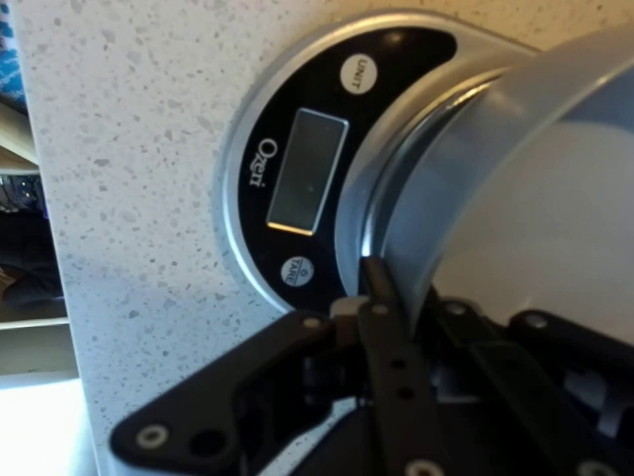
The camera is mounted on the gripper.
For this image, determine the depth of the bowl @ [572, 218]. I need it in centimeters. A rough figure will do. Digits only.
20

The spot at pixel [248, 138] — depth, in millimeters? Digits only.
200

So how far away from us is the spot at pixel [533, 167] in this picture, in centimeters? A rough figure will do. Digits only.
18

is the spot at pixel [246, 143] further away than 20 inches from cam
No.

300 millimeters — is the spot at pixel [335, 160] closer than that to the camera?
Yes.

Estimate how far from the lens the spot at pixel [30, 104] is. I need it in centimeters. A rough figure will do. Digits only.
19

